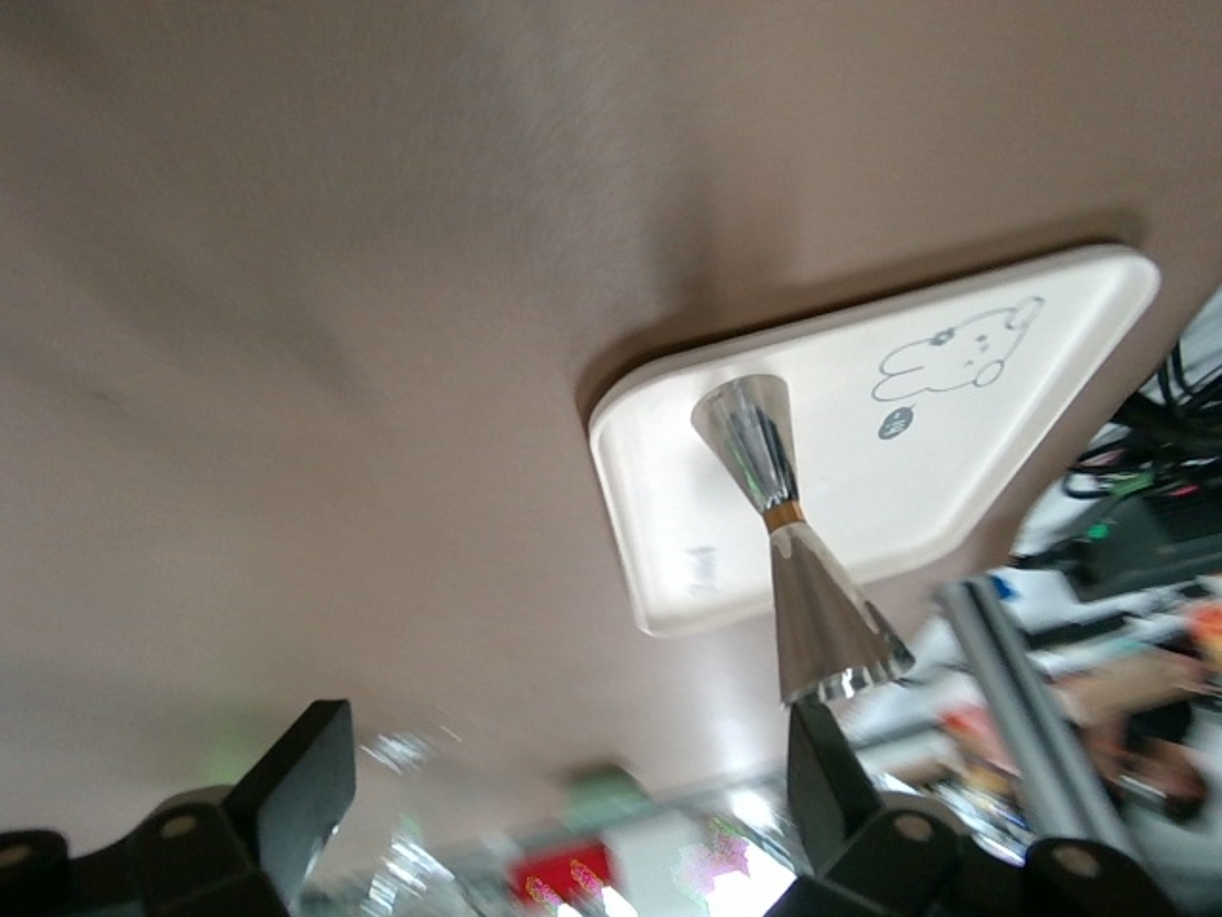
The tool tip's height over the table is 12.5cm.
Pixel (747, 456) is 2.7cm above the table.
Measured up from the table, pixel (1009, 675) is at 8.6cm.
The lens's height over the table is 15.3cm.
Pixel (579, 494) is 0.0cm above the table.
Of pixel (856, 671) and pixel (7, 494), pixel (856, 671) is higher.
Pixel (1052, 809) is 18.3cm above the table.
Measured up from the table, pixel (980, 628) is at 4.4cm.
